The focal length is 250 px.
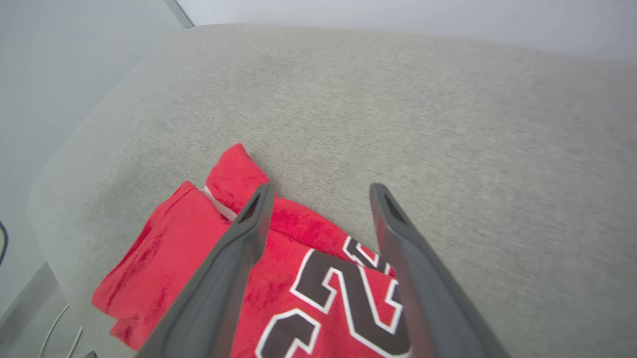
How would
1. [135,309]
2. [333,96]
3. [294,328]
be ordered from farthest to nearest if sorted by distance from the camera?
[333,96]
[135,309]
[294,328]

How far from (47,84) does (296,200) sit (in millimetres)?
810

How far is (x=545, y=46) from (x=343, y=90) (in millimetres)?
360

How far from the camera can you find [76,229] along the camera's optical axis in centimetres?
28.6

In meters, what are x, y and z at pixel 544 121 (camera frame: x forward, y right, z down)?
(0.196, 0.191, -0.046)

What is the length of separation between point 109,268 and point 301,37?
393mm

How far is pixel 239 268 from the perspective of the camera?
7.1 cm

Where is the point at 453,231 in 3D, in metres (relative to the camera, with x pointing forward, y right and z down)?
(0.169, 0.096, 0.039)

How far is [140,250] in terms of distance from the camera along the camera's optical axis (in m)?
0.19

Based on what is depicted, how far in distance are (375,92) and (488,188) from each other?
0.472ft

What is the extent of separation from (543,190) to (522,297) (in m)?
0.08

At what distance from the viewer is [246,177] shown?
21.5cm

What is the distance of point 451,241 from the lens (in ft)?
0.54

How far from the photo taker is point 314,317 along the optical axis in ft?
0.47

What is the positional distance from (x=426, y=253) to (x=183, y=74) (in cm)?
46.3

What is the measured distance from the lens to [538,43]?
1.201 ft

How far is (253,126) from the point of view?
11.05 inches

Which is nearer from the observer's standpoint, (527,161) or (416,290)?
(416,290)

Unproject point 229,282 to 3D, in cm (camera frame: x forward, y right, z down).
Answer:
(6.6, -2.4, 2.9)

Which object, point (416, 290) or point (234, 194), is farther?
point (234, 194)

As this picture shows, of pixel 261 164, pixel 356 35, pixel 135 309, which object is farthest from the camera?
pixel 356 35

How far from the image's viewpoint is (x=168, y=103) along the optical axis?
14.33 inches

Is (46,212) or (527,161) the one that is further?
(46,212)
